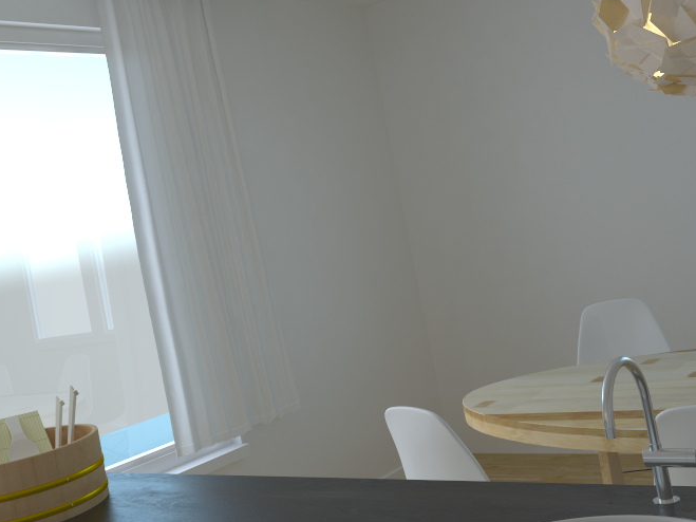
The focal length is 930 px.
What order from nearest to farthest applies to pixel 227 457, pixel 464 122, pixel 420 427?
pixel 420 427, pixel 227 457, pixel 464 122

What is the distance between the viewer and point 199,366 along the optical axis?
3.98 metres

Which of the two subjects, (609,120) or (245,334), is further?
(609,120)

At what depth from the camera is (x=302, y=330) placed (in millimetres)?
4728

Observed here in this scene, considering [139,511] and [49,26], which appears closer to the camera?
[139,511]

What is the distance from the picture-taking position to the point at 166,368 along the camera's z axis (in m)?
3.92

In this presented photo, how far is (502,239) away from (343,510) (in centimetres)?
385

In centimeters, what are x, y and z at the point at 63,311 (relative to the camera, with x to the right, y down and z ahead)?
(-114, 20, 370)

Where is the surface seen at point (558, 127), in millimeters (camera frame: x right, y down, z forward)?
(1103, -706, 4995)

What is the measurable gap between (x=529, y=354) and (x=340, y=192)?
137 centimetres

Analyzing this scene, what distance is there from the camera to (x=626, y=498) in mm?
1391

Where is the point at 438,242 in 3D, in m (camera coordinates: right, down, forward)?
(0.53, -0.11, 5.51)

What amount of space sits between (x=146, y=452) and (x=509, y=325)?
2.27m

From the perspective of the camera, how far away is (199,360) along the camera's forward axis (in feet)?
13.1

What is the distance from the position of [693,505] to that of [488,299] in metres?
4.07

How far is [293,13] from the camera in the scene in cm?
502

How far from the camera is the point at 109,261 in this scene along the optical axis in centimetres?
392

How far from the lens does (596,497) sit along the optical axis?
1.42 meters

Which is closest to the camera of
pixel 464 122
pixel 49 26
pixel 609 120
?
pixel 49 26

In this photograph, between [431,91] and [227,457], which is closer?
[227,457]

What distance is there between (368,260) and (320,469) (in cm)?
121

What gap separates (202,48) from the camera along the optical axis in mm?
4332

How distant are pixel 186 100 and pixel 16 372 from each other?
1446mm
